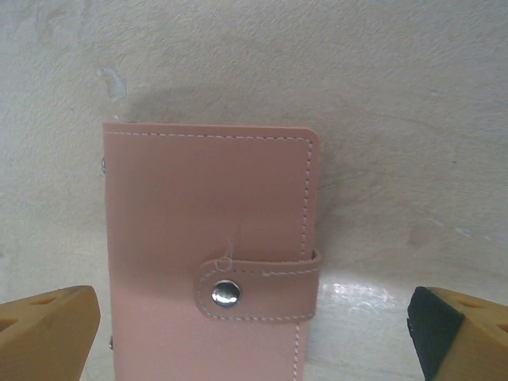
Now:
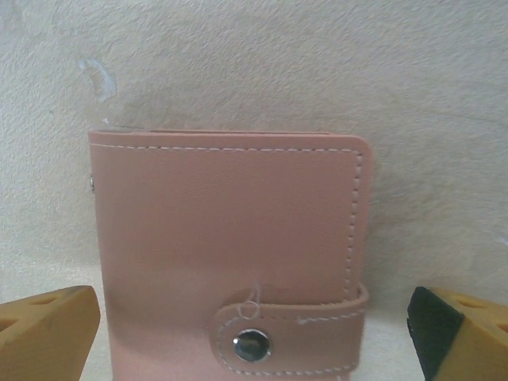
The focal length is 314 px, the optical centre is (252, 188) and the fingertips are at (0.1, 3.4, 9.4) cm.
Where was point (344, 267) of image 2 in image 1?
[300, 233]
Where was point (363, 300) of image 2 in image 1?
[317, 261]
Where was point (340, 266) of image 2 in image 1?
[297, 232]
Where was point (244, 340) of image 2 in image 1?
[220, 290]
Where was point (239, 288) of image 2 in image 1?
[217, 247]
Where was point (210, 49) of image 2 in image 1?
[202, 62]
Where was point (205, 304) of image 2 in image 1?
[189, 260]
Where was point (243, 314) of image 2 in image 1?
[219, 268]
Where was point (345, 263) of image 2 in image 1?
[301, 230]
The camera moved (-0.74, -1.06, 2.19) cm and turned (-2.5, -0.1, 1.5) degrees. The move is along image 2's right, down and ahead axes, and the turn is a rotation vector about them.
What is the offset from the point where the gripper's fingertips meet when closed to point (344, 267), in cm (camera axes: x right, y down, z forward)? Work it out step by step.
In image 1: (300, 233)
Lens distortion: small
Without the rotation = (300, 233) rotated by (2.5, 0.1, -1.5) degrees = (301, 218)
Shift in y = 218 - 267 = -49 px
Pixels from centre = 218 - 188 = 30 px
Depth = (focal length × move down - pixels from centre × move ahead) / shift = (314 × (-1.06) - 30 × 2.19) / (-49) = (-332.84 - 65.7) / (-49) = -398.54 / (-49) = 8.1 cm
Right of the camera = (x - centre x) × depth / focal length = (344 - 252) × 8.1 / 314 = 2.4 cm
Down from the camera = (y - centre y) × depth / focal length = (267 - 188) × 8.1 / 314 = 2.0 cm
From the fingertips = (right, down, depth) - fingertips = (2.4, 2.0, 8.1) - (0.1, 3.4, 9.4) = (2.3, -1.4, -1.3) cm
Is that point where the fingertips would close? maybe
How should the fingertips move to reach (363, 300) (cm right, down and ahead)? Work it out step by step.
In image 1: (317, 261)
Lens distortion: small
Without the rotation = (317, 261) rotated by (2.5, 0.1, -1.5) degrees = (319, 245)
Shift in y = 245 - 300 = -55 px
Pixels from centre = 245 - 188 = 57 px
Depth = (focal length × move down - pixels from centre × move ahead) / shift = (314 × (-1.06) - 57 × 2.19) / (-55) = (-332.84 - 124.83) / (-55) = -457.67 / (-55) = 8.3 cm
Right of the camera = (x - centre x) × depth / focal length = (363 - 252) × 8.3 / 314 = 2.9 cm
Down from the camera = (y - centre y) × depth / focal length = (300 - 188) × 8.3 / 314 = 3.0 cm
From the fingertips = (right, down, depth) - fingertips = (2.9, 3.0, 8.3) - (0.1, 3.4, 9.4) = (2.8, -0.4, -1.1) cm
Is that point where the fingertips would close? maybe
